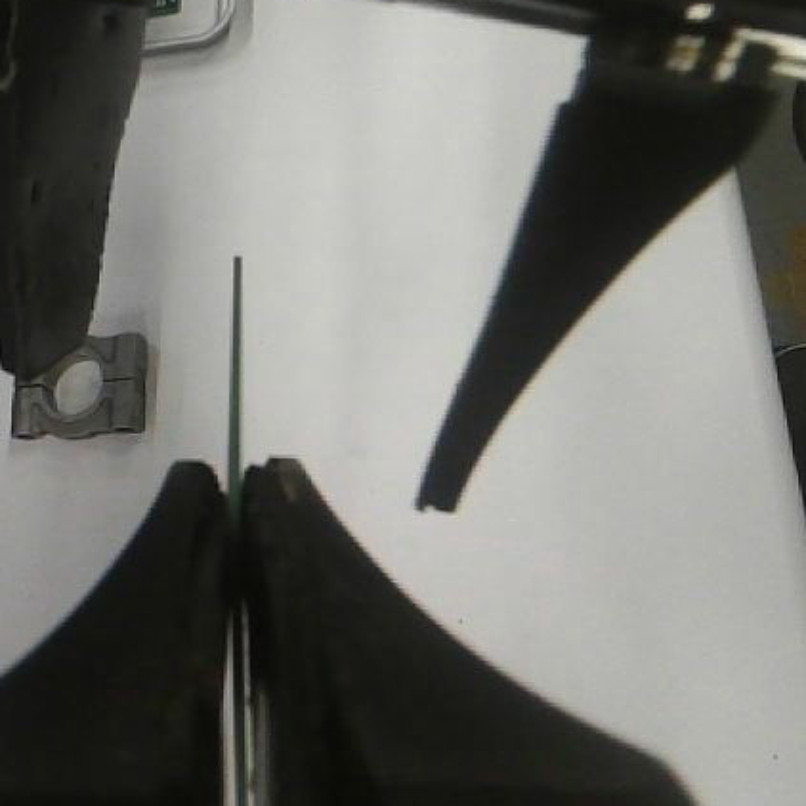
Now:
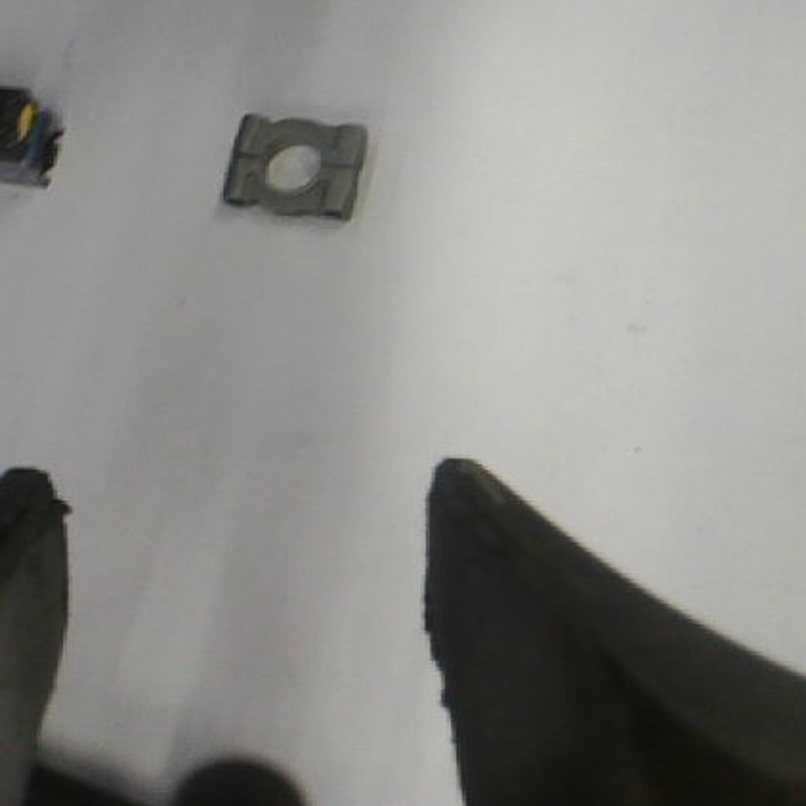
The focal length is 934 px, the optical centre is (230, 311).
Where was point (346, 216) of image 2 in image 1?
[139, 427]
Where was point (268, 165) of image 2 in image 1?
[54, 388]
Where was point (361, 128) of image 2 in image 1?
[138, 336]
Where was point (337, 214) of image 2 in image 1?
[128, 429]
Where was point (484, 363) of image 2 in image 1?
hidden
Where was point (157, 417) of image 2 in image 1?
out of view
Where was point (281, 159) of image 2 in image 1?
[66, 379]
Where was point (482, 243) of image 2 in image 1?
[273, 428]
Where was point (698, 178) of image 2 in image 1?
[454, 325]
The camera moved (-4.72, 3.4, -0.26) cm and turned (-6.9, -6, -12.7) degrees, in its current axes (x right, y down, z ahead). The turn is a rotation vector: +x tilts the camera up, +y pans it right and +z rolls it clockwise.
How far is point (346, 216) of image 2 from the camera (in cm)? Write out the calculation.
In image 1: (139, 427)
Lens distortion: small
With the camera's turn undone = (139, 427) rotated by (6.9, 6, 12.7) degrees = (226, 303)
Shift in x = 226 - 346 = -120 px
Pixels from centre = 226 - 230 = -4 px
Depth = (focal length * move right - pixels from centre * move ahead) / shift = (934 * (-4.72) - (-4) * (-0.26)) / (-120) = (-4408.48 - 1.04) / (-120) = -4409.52 / (-120) = 36.7 cm
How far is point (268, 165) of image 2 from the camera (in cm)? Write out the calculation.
In image 1: (54, 388)
Lens distortion: small
With the camera's turn undone = (54, 388) rotated by (6.9, 6, 12.7) degrees = (153, 247)
Shift in x = 153 - 268 = -115 px
Pixels from centre = 153 - 230 = -77 px
Depth = (focal length * move right - pixels from centre * move ahead) / shift = (934 * (-4.72) - (-77) * (-0.26)) / (-115) = (-4408.48 - 20.02) / (-115) = -4428.5 / (-115) = 38.5 cm
